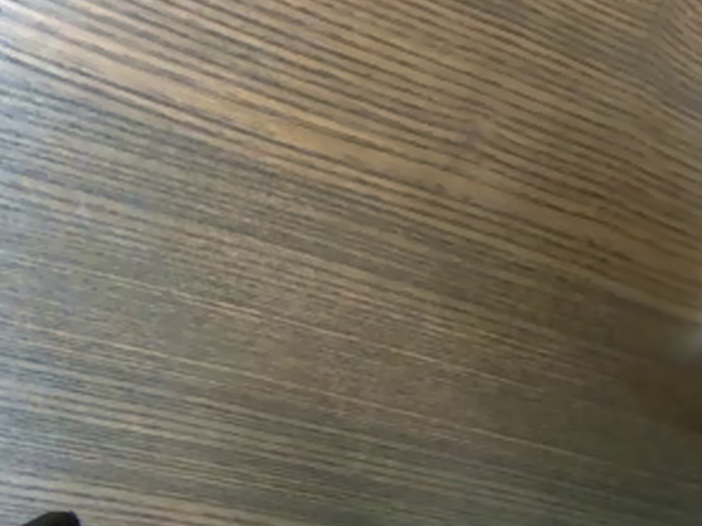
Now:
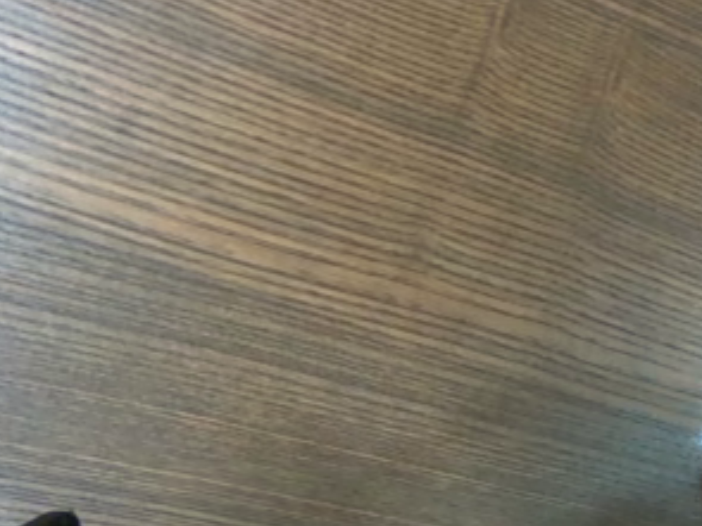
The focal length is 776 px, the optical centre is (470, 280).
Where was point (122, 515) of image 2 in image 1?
[160, 406]
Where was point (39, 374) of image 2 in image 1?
[73, 257]
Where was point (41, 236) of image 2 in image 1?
[73, 109]
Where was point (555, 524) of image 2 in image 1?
[604, 433]
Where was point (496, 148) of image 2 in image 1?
[556, 30]
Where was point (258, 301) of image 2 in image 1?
[301, 187]
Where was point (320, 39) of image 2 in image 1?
out of view
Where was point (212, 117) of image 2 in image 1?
out of view
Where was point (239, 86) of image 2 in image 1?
out of view
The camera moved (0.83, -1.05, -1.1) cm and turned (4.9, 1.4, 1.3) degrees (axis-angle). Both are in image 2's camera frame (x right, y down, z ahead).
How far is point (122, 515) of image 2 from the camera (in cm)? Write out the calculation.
Same point in image 1: (160, 406)
Lens distortion: small
Corrected for the turn = (160, 406) rotated by (-4.9, -1.4, -1.3) degrees = (136, 484)
Shift in y = 484 - 515 = -31 px
Pixels from centre = 484 - 280 = 204 px
Depth = (focal length · move down - pixels from centre · move ahead) / shift = (776 · (-1.05) - 204 · (-1.1)) / (-31) = (-814.8 - (-224.4)) / (-31) = -590.4 / (-31) = 19.0 cm
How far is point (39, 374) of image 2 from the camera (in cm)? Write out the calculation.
Same point in image 1: (73, 257)
Lens distortion: small
Corrected for the turn = (73, 257) rotated by (-4.9, -1.4, -1.3) degrees = (48, 333)
Shift in y = 333 - 374 = -41 px
Pixels from centre = 333 - 280 = 53 px
Depth = (focal length · move down - pixels from centre · move ahead) / shift = (776 · (-1.05) - 53 · (-1.1)) / (-41) = (-814.8 - (-58.3)) / (-41) = -756.5 / (-41) = 18.5 cm
